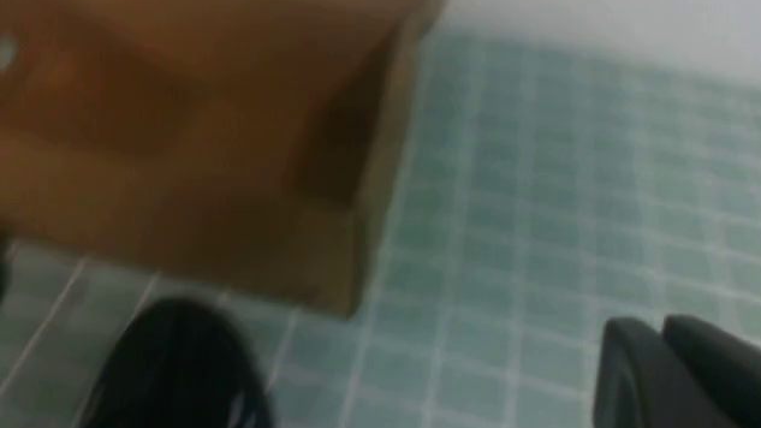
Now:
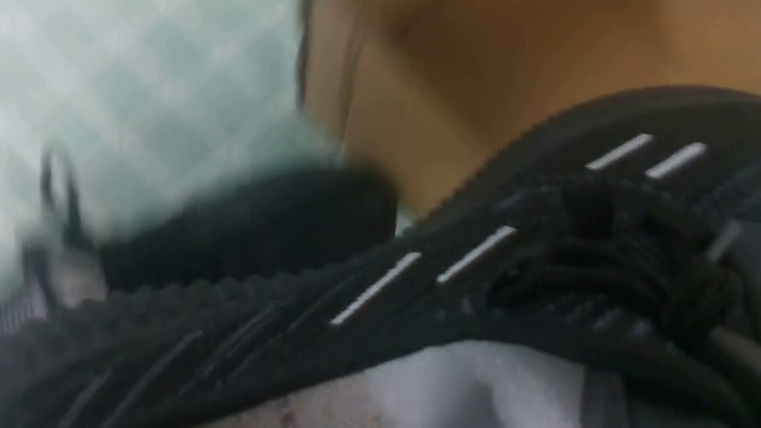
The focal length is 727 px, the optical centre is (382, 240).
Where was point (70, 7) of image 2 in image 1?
out of view
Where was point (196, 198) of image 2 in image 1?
out of view
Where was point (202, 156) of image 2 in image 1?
out of view
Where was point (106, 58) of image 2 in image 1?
out of view
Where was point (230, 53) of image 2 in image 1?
out of view
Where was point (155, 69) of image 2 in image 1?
out of view
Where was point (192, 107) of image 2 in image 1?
out of view
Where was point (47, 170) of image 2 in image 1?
out of view
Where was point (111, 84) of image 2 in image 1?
out of view
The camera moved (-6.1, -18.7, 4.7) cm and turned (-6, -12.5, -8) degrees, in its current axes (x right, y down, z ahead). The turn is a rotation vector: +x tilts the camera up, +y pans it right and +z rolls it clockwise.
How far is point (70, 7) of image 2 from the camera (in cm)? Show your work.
Same point in image 1: out of view, so can't triangulate
Depth by eye ≈ 60.1 cm
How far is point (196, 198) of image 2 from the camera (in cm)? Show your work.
Same point in image 1: out of view, so can't triangulate
Depth by eye ≈ 56.4 cm
